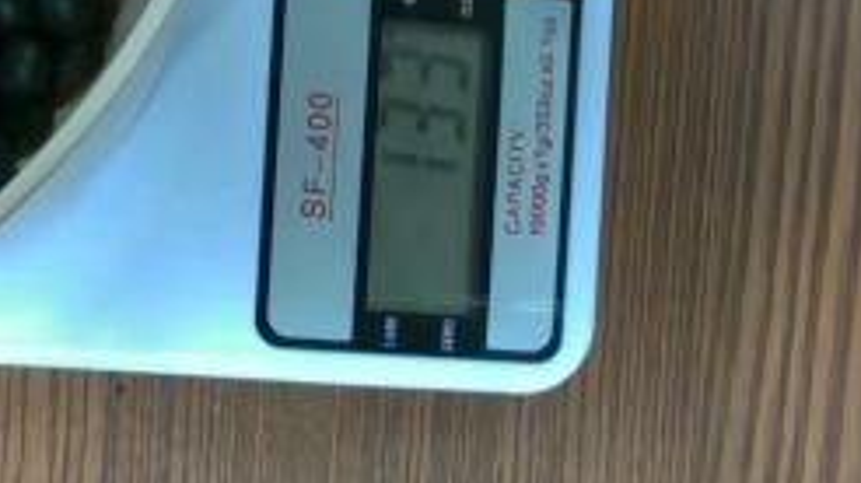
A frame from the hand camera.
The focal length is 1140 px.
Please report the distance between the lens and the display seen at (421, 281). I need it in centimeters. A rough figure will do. Around 20 cm.
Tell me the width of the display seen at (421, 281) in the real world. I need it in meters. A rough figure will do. roughly 0.02 m
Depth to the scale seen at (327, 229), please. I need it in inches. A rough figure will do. It's 8 in away.
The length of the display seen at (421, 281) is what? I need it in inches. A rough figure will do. 2 in or so.
